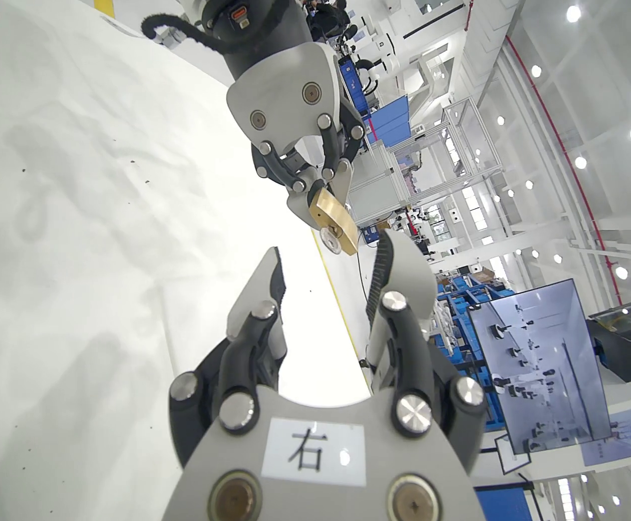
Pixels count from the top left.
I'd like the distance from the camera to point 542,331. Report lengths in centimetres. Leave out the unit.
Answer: 150.5
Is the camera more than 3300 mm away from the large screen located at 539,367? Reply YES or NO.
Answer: NO
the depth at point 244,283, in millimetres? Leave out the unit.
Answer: 322
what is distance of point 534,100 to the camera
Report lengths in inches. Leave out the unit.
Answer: 153.2
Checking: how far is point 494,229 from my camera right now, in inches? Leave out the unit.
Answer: 207.3
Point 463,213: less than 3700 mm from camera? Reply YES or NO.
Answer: NO
